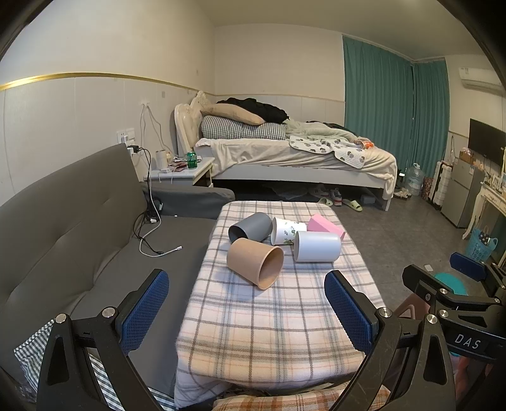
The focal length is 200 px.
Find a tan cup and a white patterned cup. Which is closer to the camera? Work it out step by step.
Tan cup: at (257, 261), depth ≈ 33.6 cm
White patterned cup: at (283, 229), depth ≈ 46.0 cm
Depths: 33.6 < 46.0
Answer: tan cup
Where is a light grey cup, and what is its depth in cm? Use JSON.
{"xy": [255, 227], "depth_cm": 46.9}
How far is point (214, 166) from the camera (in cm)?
166.5
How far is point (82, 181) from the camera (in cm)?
57.8
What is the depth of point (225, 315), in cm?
31.6
